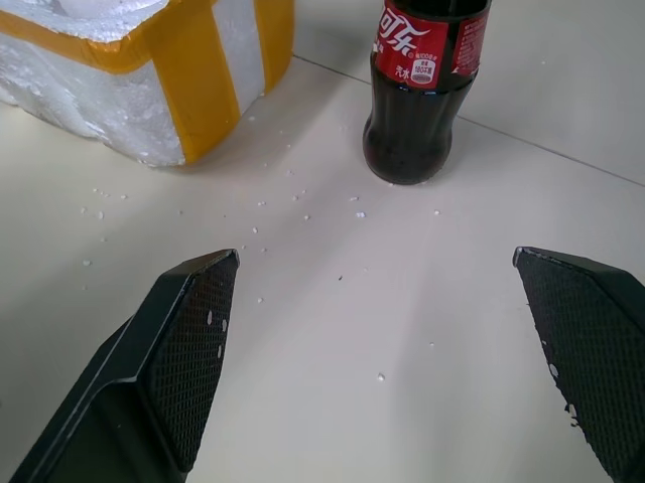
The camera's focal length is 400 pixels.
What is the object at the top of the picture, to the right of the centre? It is a bottle of dark cola with a red label.
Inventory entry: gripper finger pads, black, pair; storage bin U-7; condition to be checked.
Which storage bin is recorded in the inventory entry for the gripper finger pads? Bin U-7
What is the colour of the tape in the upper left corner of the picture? The tape is yellow-orange.
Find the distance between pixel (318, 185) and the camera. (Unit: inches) 10.8 inches
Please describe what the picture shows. The picture shows a pale surface scattered with small white bits, with a cola bottle and a taped white foam box at the top and two black gripper fingers at the lower left and right edges.
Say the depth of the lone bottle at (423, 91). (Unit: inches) 8.0 inches
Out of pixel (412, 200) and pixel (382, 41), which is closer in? Pixel (382, 41)
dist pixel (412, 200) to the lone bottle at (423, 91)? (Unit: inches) 3.3 inches
